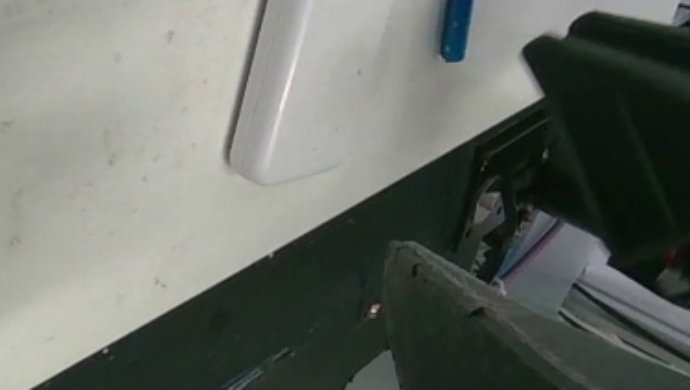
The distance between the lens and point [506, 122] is 486 mm.
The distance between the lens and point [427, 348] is 128 mm.
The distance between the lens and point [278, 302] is 348 mm.
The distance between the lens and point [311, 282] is 365 mm.
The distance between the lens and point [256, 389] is 363 mm.
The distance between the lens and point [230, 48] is 245 mm.
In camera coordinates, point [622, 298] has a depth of 846 mm.
